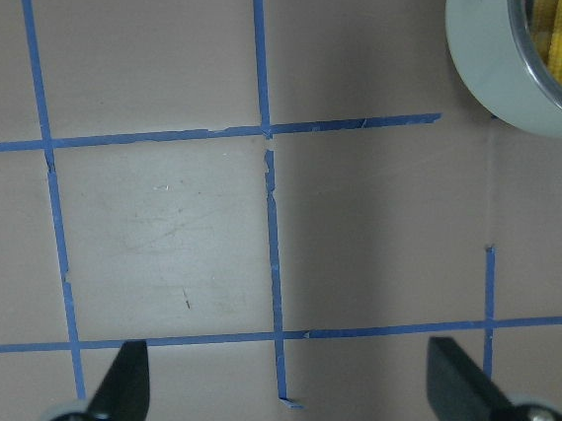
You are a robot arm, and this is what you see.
Before grasping the corn located at 545,2, what lateral and vertical alignment move is needed?
right: 0.265m; up: 0.200m

How much further along its pointing direction must the tool tip go to reach the level of the corn located at 545,2?
roughly 0.285m

